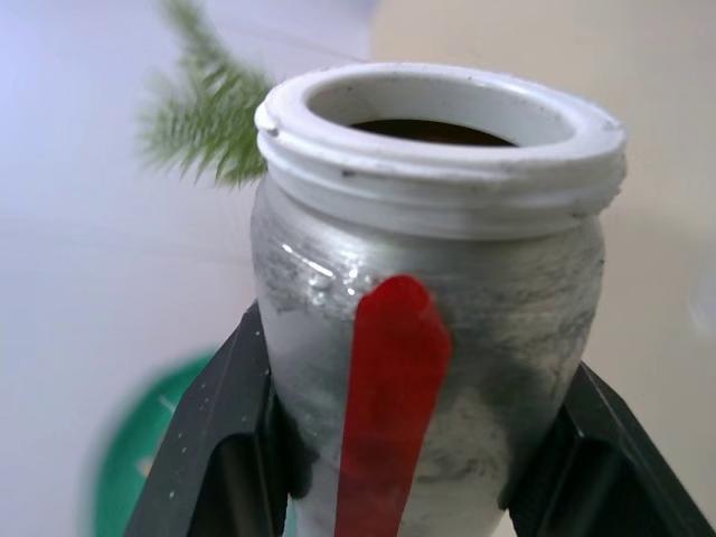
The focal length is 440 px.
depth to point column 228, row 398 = 0.061 metres
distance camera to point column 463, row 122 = 0.066 metres
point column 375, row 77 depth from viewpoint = 0.064 metres
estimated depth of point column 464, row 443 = 0.056 metres
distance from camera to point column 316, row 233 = 0.055 metres
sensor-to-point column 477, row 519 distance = 0.066 metres
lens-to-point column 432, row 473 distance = 0.058 metres
